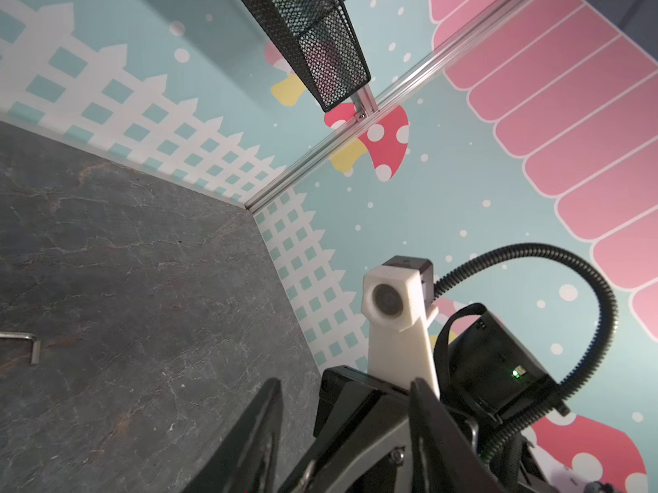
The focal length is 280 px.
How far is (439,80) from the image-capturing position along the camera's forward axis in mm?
676

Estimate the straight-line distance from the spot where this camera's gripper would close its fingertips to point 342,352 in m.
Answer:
0.644

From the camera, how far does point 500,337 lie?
196mm

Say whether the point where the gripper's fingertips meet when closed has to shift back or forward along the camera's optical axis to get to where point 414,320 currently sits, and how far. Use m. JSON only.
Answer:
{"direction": "forward", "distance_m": 0.062}

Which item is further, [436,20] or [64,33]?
[436,20]

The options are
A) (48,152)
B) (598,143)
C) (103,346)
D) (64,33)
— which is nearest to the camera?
(103,346)

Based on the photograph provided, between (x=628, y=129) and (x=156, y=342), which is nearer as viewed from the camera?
(x=156, y=342)

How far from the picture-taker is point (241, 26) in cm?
43.6

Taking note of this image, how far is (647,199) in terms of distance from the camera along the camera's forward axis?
19.24 inches

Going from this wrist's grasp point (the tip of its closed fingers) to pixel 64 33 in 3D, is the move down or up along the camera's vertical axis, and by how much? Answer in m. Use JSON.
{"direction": "up", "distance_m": 0.297}

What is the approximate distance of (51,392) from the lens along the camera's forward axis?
27.6cm

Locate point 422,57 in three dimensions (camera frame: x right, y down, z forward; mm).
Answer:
(237, -445, 667)

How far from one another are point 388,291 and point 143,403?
1.094 ft

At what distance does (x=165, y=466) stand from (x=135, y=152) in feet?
1.587

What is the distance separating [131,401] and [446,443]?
377 millimetres

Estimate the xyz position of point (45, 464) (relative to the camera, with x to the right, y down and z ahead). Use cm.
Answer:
(-23.8, 17.2, 25.2)

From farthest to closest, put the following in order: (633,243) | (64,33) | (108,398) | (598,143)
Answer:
(598,143) > (633,243) > (64,33) > (108,398)

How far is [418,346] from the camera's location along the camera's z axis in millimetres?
165

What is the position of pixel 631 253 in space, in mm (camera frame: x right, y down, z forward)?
(577, 12, 493)

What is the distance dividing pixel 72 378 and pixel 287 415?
0.329 meters

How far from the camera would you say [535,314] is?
0.547m

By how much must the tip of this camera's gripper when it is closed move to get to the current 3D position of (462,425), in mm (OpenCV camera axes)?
(71, 46, 59)

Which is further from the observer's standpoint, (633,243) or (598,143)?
(598,143)

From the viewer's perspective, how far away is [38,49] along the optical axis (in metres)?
0.357

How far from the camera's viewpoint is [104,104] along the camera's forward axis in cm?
44.2

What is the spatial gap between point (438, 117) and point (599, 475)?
29.74 inches

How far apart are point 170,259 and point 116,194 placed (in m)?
0.120
